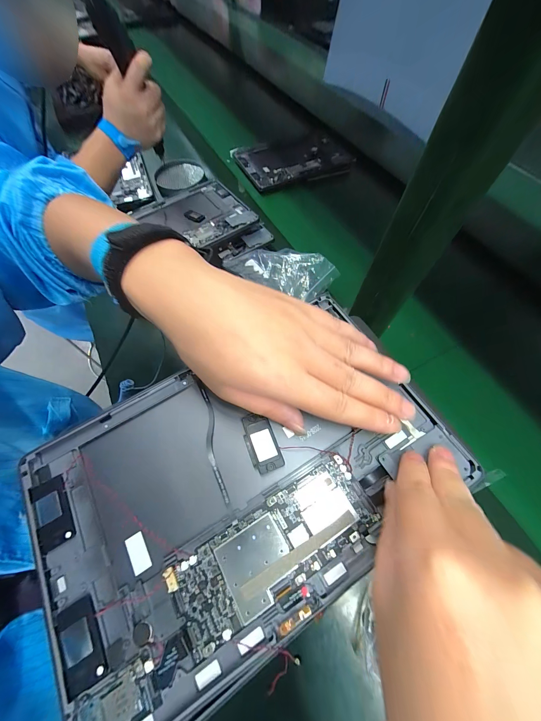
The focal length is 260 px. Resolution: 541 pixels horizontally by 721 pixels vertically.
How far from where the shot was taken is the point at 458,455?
16.7cm

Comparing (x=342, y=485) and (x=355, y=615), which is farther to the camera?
(x=355, y=615)

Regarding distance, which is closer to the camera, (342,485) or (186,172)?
(342,485)

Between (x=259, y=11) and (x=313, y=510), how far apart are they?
6.253 ft

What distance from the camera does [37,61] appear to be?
671mm

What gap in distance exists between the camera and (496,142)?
16.2cm

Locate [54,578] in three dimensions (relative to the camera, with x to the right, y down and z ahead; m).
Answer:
(-0.126, 0.126, 0.152)

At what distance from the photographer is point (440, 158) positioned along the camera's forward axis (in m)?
0.188

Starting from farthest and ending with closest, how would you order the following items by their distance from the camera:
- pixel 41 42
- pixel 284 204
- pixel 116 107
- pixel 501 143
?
pixel 41 42 → pixel 284 204 → pixel 116 107 → pixel 501 143

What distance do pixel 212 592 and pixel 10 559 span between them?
0.402ft

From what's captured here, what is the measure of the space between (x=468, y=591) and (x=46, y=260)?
324 mm

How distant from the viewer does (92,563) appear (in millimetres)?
155

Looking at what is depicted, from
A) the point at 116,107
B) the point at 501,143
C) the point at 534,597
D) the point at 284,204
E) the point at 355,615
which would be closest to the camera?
the point at 534,597

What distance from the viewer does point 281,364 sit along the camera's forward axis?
14.2 cm

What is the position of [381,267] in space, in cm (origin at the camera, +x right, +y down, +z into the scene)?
(11.9, -10.0, 28.1)

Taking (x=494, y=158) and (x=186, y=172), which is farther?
(x=186, y=172)

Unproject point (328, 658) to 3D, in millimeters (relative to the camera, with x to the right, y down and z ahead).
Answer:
(58, 298, 262)

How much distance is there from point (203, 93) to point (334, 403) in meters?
1.029

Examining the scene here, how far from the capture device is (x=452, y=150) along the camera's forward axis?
180 millimetres

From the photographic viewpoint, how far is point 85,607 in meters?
0.144

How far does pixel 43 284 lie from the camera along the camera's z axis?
0.232 metres

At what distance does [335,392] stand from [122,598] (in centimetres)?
16.7

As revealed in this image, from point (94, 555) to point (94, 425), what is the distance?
79mm
